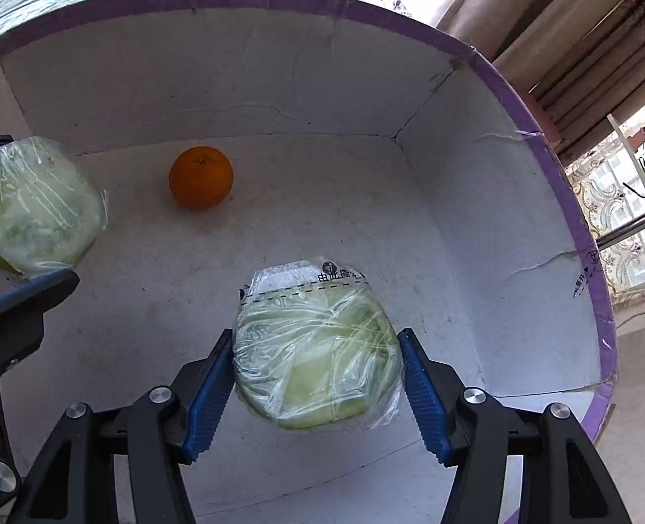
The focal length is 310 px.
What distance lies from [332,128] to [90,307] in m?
0.211

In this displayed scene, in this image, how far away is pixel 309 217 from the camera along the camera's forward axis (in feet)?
0.658

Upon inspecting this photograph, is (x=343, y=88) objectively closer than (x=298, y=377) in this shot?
No

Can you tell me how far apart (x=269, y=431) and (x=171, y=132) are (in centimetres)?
19.7

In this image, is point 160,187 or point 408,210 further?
point 408,210

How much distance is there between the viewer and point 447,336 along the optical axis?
8.11 inches

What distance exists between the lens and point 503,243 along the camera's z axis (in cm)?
18.8

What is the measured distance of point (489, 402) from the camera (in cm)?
7.0

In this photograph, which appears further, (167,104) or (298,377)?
(167,104)

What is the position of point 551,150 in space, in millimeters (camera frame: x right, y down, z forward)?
(144, -69, 144)

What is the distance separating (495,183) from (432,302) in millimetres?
97

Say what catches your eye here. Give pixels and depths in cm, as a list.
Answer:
- cardboard box (581,230): 13.6 cm

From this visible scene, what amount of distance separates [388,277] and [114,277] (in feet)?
0.571

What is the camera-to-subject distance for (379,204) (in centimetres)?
22.3

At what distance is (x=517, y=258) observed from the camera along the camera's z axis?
0.179 m

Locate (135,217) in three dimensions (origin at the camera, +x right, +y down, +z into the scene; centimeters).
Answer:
(-11.4, -2.7, 16.0)

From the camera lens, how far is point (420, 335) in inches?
7.83

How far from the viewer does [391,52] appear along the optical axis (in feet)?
0.523
